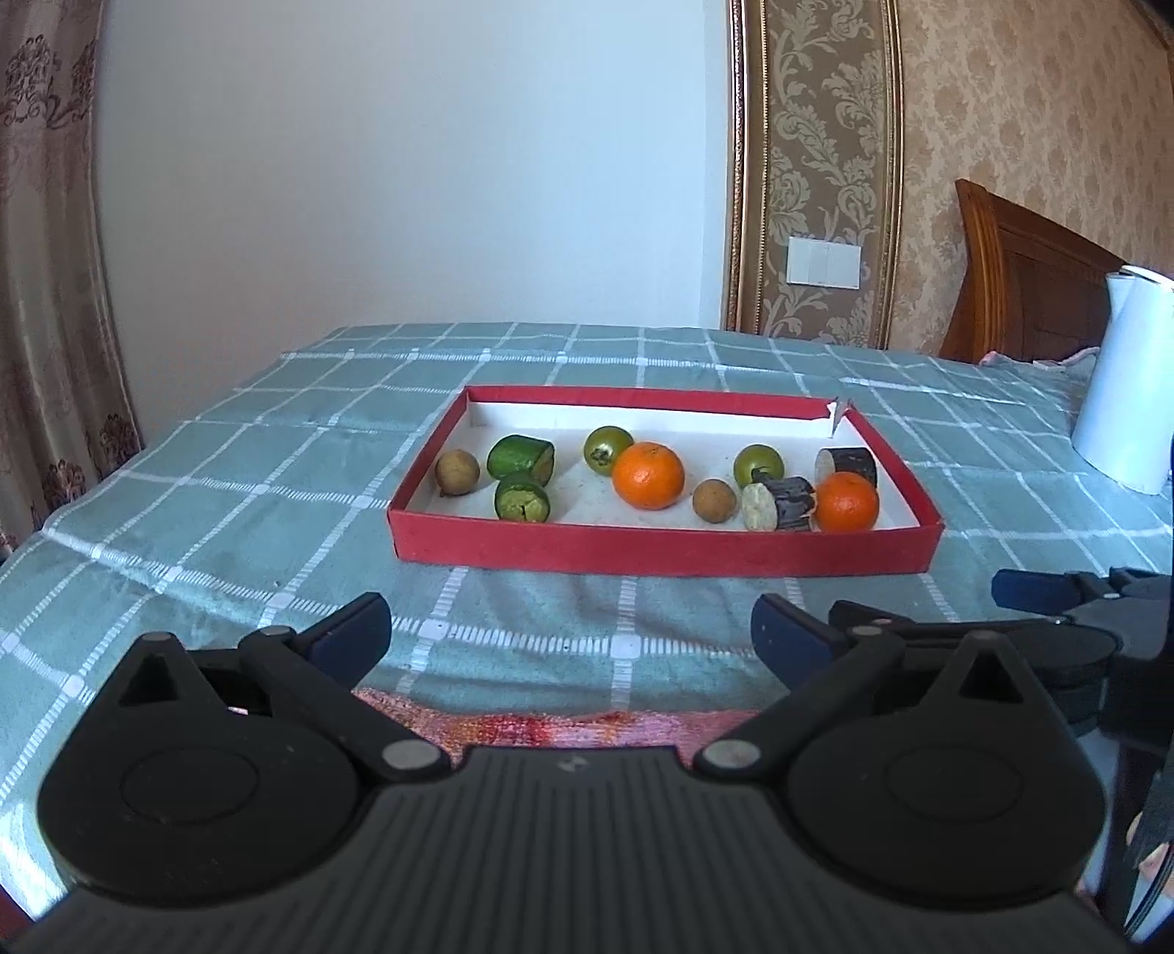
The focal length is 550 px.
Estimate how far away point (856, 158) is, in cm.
81.8
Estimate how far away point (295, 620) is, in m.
0.238
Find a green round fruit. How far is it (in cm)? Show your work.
Location: (605, 445)
Edge pixels: (590, 467), (619, 428)
Apparent size = sqrt((619 - 590)^2 + (467 - 428)^2) = 49 px
True size: about 3.1 cm
Depth = focal length * true size / apparent size = 550 * 3.1 / 49 = 34.8 cm
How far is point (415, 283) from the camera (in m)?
0.907
